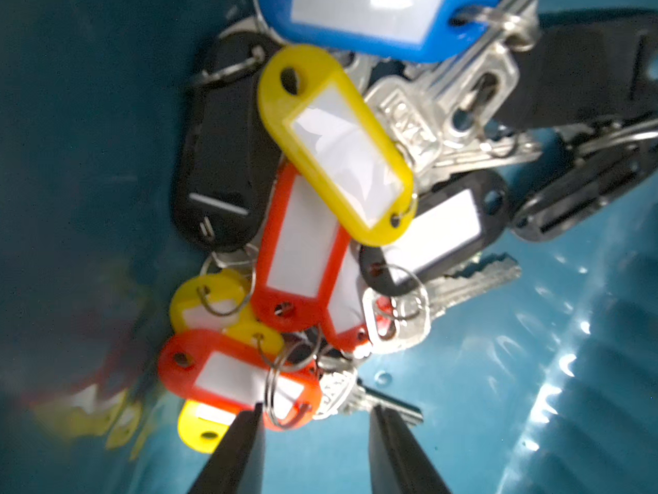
Query: which is nearer, the surface at (284, 48) or the surface at (475, 226)
Tell me briefly.
Result: It looks like the surface at (284, 48) is nearer.
Query: Is the surface at (259, 153) more than 0.05 meters from where the picture was taken? Write 1 for yes and 0 for no.
Result: 1
Query: Which one is closer up, the surface at (194, 461) or the surface at (162, 276)? Tell me briefly.
Result: Pretty sure it's the surface at (162, 276).
Query: Depth estimate for the surface at (227, 164), please. Use m. Round it. Tell me briefly.
Result: 0.08 meters, roughly.
Query: how far away is the surface at (378, 418) from the camera in this shot
Use m. Round it. Tell me briefly.
Result: Approximately 0.09 meters.
Query: Please estimate how far the surface at (162, 276) lies from the surface at (259, 153). Use m. Round it. Tell me briefly.
Result: About 0.04 meters, straight-line.
